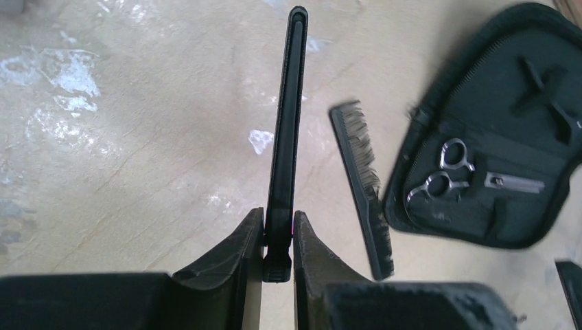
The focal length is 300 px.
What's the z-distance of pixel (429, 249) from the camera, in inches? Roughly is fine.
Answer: I'd say 11 inches.
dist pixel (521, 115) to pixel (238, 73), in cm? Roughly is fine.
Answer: Somewhere around 24 centimeters.
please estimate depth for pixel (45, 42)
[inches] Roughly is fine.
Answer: Somewhere near 6 inches.
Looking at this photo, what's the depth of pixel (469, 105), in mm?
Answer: It's roughly 232 millimeters from the lens.
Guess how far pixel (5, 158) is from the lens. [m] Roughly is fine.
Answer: About 0.16 meters from the camera.
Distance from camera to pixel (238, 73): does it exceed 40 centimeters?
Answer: No
